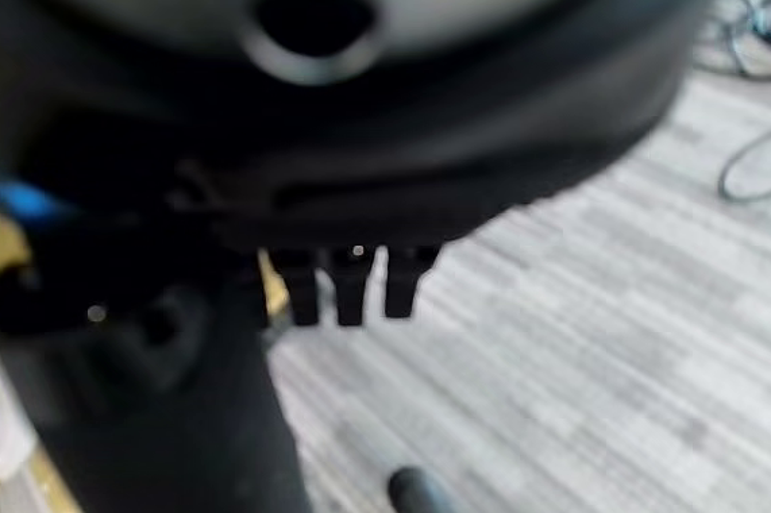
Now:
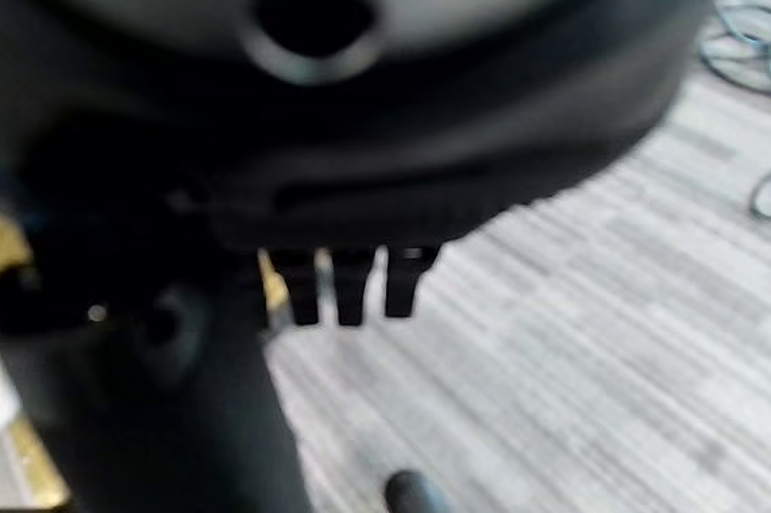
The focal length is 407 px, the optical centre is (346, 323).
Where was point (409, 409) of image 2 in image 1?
[406, 409]
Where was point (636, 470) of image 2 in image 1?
[624, 451]
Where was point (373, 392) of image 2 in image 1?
[370, 395]
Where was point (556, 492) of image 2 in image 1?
[550, 477]
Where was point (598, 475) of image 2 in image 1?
[588, 459]
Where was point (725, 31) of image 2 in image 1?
hidden
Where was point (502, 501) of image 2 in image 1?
[499, 490]
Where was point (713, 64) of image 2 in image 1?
hidden
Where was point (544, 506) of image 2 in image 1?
[539, 492]
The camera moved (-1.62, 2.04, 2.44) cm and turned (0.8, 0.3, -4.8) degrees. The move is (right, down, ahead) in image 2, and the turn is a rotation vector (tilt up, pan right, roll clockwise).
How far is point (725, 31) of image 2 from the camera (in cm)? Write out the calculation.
In image 1: hidden, so can't triangulate
Depth ~ 64.1 cm
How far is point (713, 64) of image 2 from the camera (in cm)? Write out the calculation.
In image 1: hidden, so can't triangulate
Depth ~ 63.1 cm
